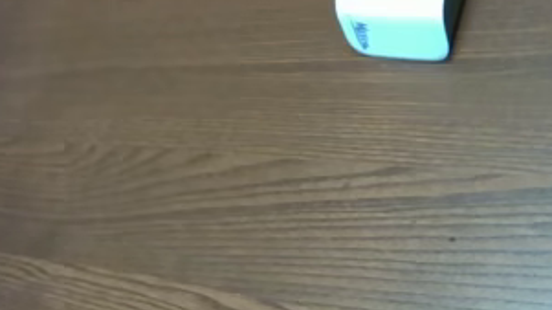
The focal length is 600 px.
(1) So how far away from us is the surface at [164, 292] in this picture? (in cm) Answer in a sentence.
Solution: It's roughly 51.6 centimeters from the lens.
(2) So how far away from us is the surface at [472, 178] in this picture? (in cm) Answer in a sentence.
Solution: It's roughly 42.5 centimeters from the lens.
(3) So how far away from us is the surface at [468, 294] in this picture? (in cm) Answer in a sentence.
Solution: It's roughly 39.3 centimeters from the lens.
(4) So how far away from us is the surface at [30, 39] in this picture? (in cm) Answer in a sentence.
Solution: It's roughly 75.4 centimeters from the lens.
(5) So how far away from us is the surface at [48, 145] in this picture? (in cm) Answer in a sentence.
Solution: It's roughly 66.3 centimeters from the lens.
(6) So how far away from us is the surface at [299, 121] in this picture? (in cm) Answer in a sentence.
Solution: It's roughly 52.1 centimeters from the lens.
